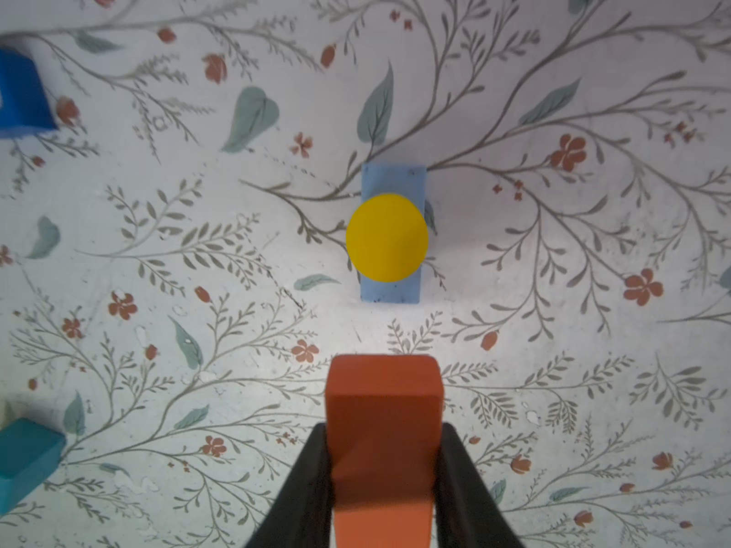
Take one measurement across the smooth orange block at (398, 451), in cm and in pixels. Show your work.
Real size: about 2.8 cm
Edge pixels: (329, 451), (437, 451)
Apparent size = 437 - 329 = 108 px
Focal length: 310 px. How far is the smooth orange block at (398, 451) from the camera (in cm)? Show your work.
Depth = focal length * real size / apparent size = 310 * 2.8 / 108 = 8.0 cm
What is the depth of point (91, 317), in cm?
17.4
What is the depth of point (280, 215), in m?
0.15
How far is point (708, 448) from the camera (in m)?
0.18
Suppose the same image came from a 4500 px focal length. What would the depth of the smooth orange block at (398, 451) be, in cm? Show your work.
Depth = focal length * real size / apparent size = 4500 * 2.8 / 108 = 116.7 cm
